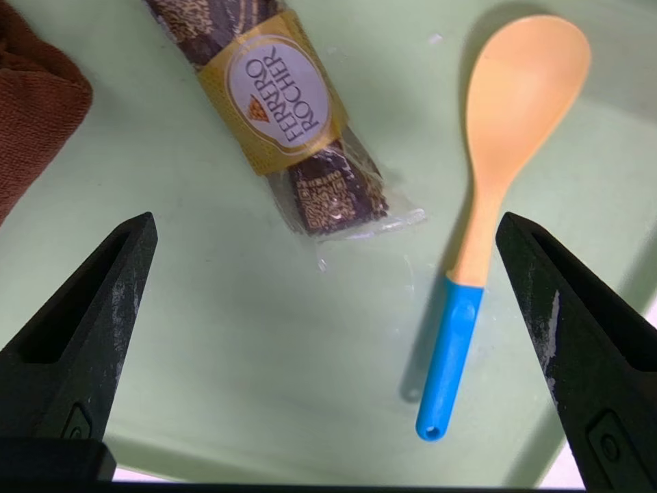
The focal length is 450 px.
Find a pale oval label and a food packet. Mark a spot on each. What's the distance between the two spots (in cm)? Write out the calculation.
Pale oval label: pixel (278, 93), depth ≈ 14.0 cm
Food packet: pixel (241, 40), depth ≈ 13.7 cm
Offset in the image plane ≈ 1.9 cm
Depth offset = 14.0 - 13.7 = 0.3 cm
Total distance = √(offset in the image plane² + depth offset²) = √(1.9² + 0.3²) = 1.9 cm
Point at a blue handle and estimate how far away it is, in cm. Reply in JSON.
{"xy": [463, 295], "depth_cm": 18.5}
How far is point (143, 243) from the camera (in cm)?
10.8
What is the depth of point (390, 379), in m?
0.22
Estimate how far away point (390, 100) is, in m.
0.17
